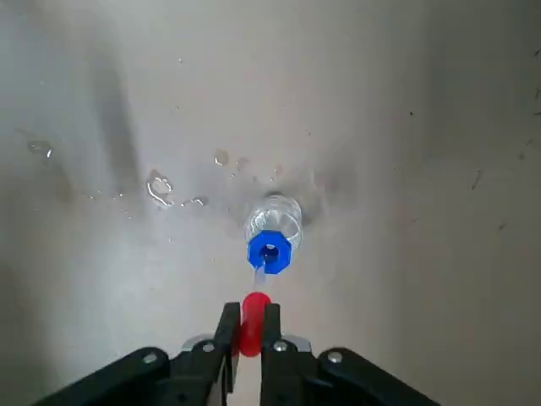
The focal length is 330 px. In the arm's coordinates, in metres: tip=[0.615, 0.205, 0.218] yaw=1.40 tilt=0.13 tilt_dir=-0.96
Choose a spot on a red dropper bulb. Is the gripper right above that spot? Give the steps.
Red dropper bulb: at (254, 302)
Going straight down, the gripper lands at: (273, 245)
Gap right in the image: about 0.001 m
Gap up in the image: about 0.007 m, after correcting for the viewing angle (in raw pixels, the point is below the landing spot)
Image right, in the arm's axes = (cos(yaw), sin(yaw)) = (cos(1.40), sin(1.40)) = (0.170, 0.985)
Image up, in the arm's axes = (-sin(yaw), cos(yaw)) = (-0.985, 0.170)
Move = gap right * image right + gap up * image up = 0.001 * (0.170, 0.985) + 0.007 * (-0.985, 0.170) = (-0.007, 0.002) m
New position = tip + move = (0.615, 0.205) + (-0.007, 0.002) = (0.608, 0.207) m
Distance to move = sqrt((-0.007)^2 + 0.002^2) = 0.007 m
Lined up (within 0.02 m)? 0.007 < 0.02, so yes
